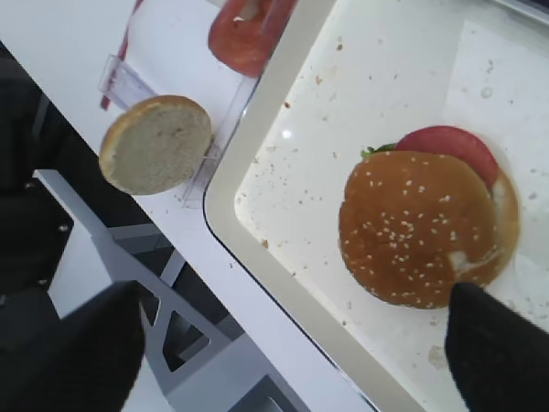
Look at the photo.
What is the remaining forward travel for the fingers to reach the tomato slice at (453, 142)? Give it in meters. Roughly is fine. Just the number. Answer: 0.12
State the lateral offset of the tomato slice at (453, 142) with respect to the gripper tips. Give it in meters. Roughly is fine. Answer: 0.08 right
